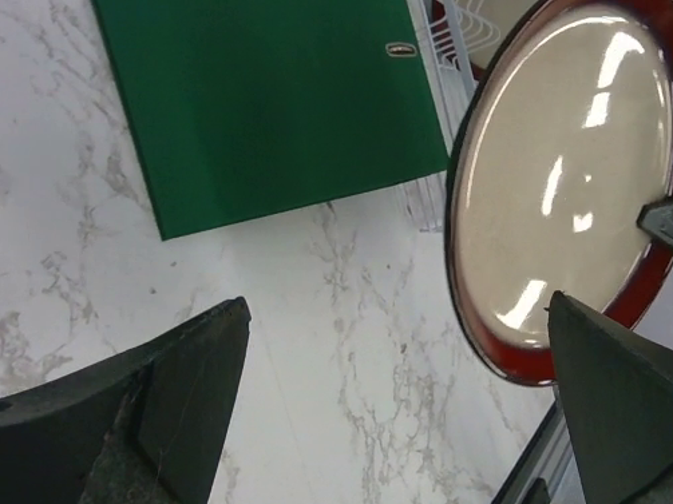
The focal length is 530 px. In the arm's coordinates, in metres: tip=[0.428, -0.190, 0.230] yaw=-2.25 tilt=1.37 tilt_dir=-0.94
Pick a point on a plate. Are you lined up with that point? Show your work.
Plate: at (582, 130)
Where the gripper would land, going straight down: (69, 369)
Offset right in the picture: about 0.128 m
Offset up in the picture: about 0.115 m
Picture right, in the arm's axes = (cos(yaw), sin(yaw)) = (cos(-2.25), sin(-2.25)) = (-0.628, -0.778)
Picture up, in the arm's axes = (-sin(yaw), cos(yaw)) = (0.778, -0.628)
Move = offset right * picture right + offset up * picture up = 0.128 * (-0.628, -0.778) + 0.115 * (0.778, -0.628) = (0.009, -0.172) m
New position = tip + move = (0.428, -0.190) + (0.009, -0.172) = (0.437, -0.362) m
Distance to move = sqrt(0.009^2 + (-0.172)^2) = 0.172 m
Lined up (within 0.02 m)? 0.172 >= 0.02, so no
